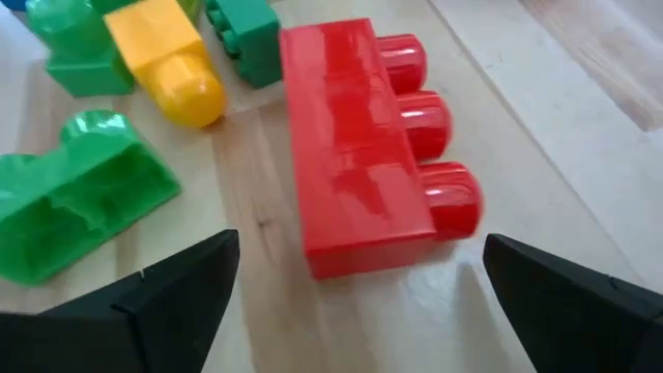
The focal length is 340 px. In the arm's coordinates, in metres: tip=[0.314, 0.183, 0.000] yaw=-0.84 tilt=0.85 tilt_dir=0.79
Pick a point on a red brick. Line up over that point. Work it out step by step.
Red brick: pixel (356, 145)
Spot straight below the gripper: (363, 244)
Error right in the picture: about -0.001 m
Error up in the picture: about 0.026 m
Picture right, in the arm's axes = (cos(yaw), sin(yaw)) = (cos(-0.84), sin(-0.84)) = (0.667, -0.745)
Picture up, in the arm's axes = (-sin(yaw), cos(yaw)) = (0.745, 0.667)
Move = error right * picture right + error up * picture up = -0.001 * (0.667, -0.745) + 0.026 * (0.745, 0.667) = (0.019, 0.018) m
Target = tip + move = (0.314, 0.183) + (0.019, 0.018) = (0.333, 0.201) m
Distance to move = sqrt(0.019^2 + 0.018^2) = 0.026 m
Lined up to begin with (within 0.02 m)? 0.026 >= 0.02, so no
